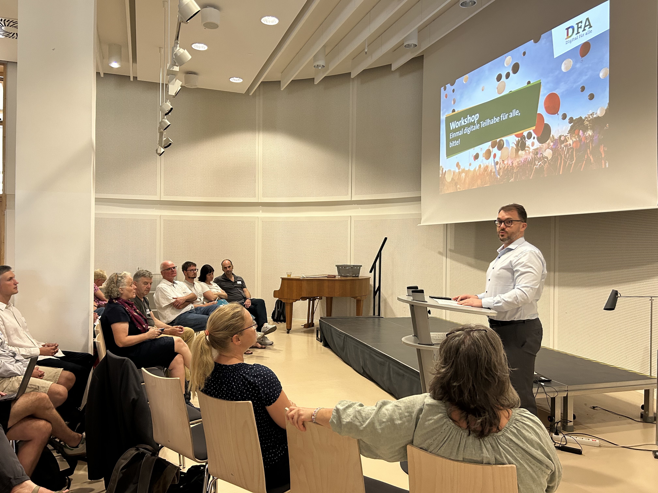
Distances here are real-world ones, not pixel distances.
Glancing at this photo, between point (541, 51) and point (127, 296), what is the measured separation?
4.47 metres

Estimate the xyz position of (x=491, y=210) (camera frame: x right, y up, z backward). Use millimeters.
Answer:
(1858, 407, -5703)

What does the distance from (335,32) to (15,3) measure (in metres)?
3.71

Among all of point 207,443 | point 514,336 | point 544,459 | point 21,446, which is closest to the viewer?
point 544,459

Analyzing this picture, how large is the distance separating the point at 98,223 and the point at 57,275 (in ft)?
16.6

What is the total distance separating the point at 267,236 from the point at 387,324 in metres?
3.13

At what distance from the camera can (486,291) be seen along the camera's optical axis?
3051 millimetres

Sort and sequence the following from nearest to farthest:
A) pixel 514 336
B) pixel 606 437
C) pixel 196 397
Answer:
1. pixel 514 336
2. pixel 606 437
3. pixel 196 397

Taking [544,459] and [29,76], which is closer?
[544,459]

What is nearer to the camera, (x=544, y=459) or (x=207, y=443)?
(x=544, y=459)

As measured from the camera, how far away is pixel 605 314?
4.84 m

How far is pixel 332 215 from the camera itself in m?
8.56

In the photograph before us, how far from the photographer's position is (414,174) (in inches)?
301

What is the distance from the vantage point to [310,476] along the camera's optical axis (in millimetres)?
1661

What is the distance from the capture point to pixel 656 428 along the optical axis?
10.4 feet

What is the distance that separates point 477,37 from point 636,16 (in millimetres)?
2109

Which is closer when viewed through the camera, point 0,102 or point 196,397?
point 196,397

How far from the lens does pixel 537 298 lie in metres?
2.81

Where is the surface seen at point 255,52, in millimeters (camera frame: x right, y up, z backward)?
(-980, 2604, -6703)

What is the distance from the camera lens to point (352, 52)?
7.39 meters

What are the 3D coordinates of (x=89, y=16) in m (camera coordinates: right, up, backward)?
(-1.73, 1.67, -3.61)

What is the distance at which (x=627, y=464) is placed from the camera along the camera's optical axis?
303 centimetres

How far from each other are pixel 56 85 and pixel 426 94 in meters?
4.89
